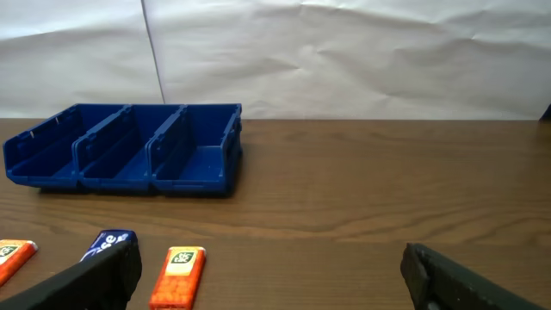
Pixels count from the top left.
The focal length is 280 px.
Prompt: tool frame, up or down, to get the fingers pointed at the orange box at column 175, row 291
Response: For pointing at the orange box at column 175, row 291, the required vertical shift in the tool frame is down.

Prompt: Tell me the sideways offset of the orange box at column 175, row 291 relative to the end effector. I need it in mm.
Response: Looks like 90 mm to the left.

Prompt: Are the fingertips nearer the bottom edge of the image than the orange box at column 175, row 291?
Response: Nope.

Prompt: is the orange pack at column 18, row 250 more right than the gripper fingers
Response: nope

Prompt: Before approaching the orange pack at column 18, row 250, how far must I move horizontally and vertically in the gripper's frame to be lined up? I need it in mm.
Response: Move 272 mm to the left and 151 mm down.

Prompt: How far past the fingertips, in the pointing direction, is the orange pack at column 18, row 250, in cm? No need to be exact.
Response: 14 cm more.

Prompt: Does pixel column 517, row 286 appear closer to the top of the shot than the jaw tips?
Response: Nope.

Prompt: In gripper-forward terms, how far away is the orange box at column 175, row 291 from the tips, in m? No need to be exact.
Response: 0.09 m more.

